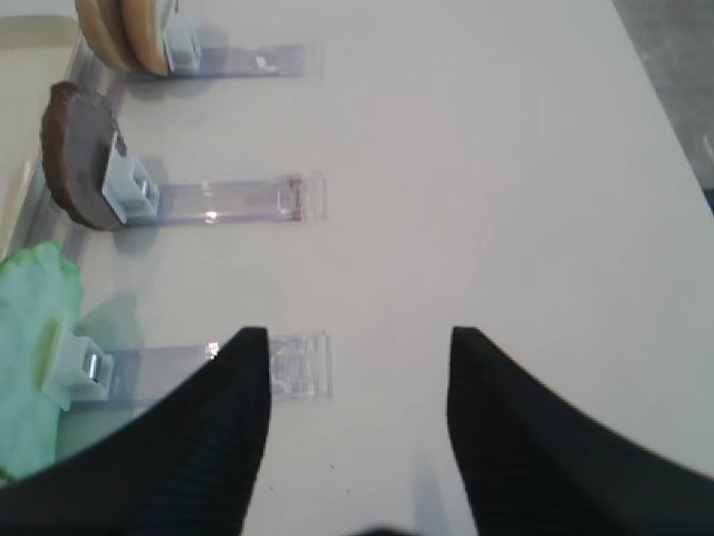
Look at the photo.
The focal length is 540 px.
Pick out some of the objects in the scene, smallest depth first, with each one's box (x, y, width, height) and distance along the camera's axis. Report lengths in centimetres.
- white plastic clip: [42, 322, 72, 89], 28.6 cm
- clear plastic strip: [70, 332, 262, 79], 32.4 cm
- white plastic clip: [102, 133, 58, 91], 35.6 cm
- tan sandwich cookie: [75, 0, 67, 71], 38.5 cm
- clear plastic strip: [128, 174, 198, 54], 39.2 cm
- white plastic clip: [163, 0, 39, 73], 44.5 cm
- clear plastic strip: [124, 45, 198, 39], 47.2 cm
- beige tray: [0, 17, 78, 240], 47.4 cm

